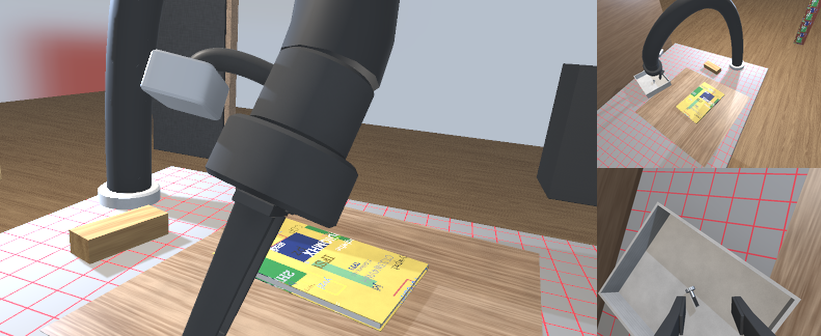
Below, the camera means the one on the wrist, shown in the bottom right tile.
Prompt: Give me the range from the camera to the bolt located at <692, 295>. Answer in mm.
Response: 211

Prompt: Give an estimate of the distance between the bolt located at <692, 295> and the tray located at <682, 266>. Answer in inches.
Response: 1.6

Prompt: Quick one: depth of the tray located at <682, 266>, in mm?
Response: 231

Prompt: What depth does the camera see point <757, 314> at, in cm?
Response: 19.4

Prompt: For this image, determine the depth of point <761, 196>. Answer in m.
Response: 0.217

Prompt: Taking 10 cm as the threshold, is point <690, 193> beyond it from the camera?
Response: Yes

